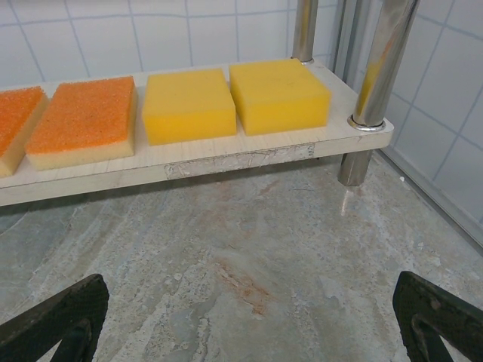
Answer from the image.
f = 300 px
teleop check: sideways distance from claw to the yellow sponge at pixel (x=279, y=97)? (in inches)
0.9 inches right
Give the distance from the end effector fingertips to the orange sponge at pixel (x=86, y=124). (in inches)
7.5 inches
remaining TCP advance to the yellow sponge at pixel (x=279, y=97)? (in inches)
6.6 inches
